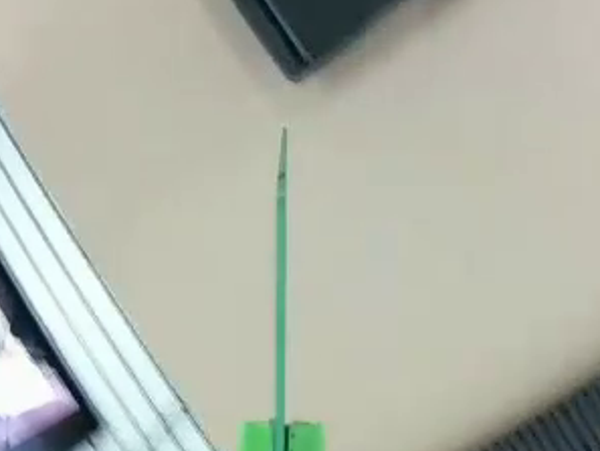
Q: Does the gap between the lens and the spot at (548,211) exceed 12 inches?
A: yes
Q: how far apart the spot at (23,423) and the spot at (53,45)
A: Estimated: 14.5 inches.
Q: I want to know how far the spot at (427,21) is from the camera.
A: Around 18.2 inches.
